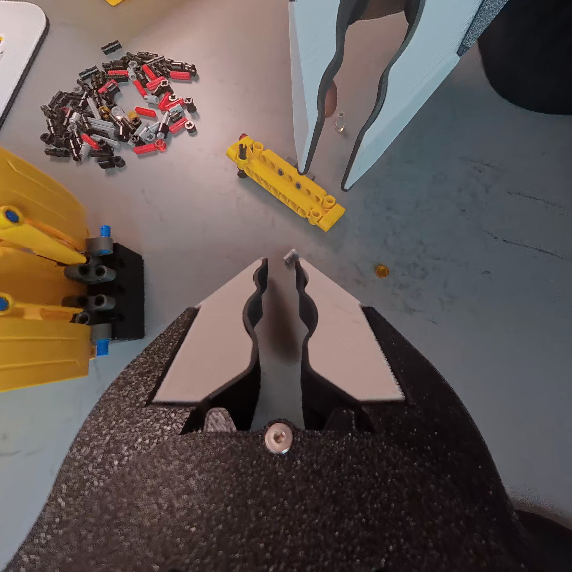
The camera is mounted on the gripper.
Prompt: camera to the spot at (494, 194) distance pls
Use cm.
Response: roughly 16.8 cm

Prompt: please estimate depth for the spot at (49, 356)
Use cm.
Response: roughly 9.4 cm

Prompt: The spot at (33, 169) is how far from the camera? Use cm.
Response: roughly 10.2 cm

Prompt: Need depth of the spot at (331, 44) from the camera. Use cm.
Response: roughly 10.0 cm

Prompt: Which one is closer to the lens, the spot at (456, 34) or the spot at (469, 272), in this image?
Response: the spot at (456, 34)

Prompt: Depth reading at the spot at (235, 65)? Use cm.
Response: roughly 20.2 cm

